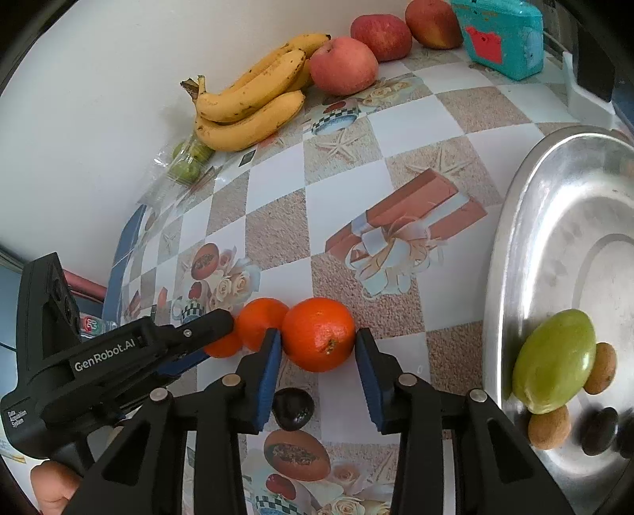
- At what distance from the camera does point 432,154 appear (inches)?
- 5.5in
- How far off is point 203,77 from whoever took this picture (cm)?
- 23.3cm
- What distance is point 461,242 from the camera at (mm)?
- 118mm
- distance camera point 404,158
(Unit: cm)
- 15.0cm
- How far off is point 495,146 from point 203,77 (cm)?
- 35.9cm
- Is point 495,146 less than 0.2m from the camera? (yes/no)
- Yes
